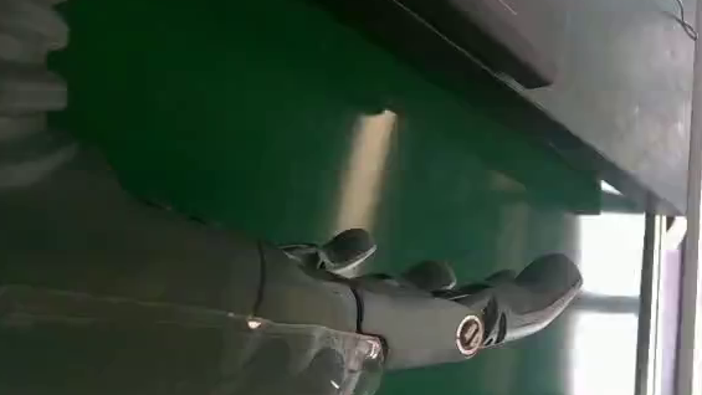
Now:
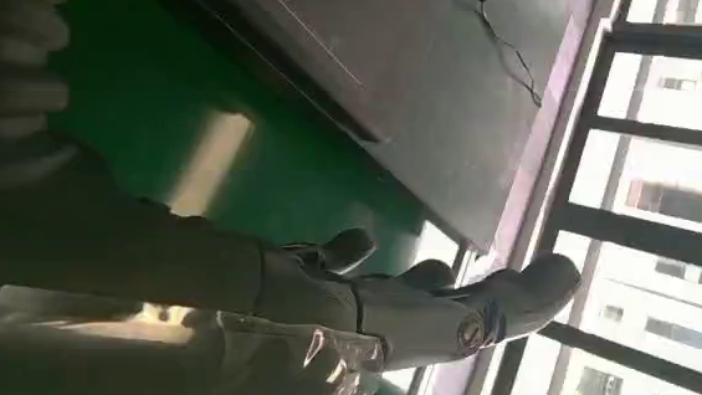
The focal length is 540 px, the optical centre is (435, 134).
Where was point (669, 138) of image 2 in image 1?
out of view
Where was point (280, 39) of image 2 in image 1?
out of view
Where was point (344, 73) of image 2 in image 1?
[496, 4]
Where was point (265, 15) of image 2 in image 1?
out of view
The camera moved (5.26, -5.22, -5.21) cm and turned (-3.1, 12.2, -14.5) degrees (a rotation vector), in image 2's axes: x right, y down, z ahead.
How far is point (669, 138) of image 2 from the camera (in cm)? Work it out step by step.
In image 1: out of view, so can't triangulate
Depth ~ 286.2 cm
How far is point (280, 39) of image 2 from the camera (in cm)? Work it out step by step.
In image 1: out of view, so can't triangulate
Depth ~ 32.9 cm
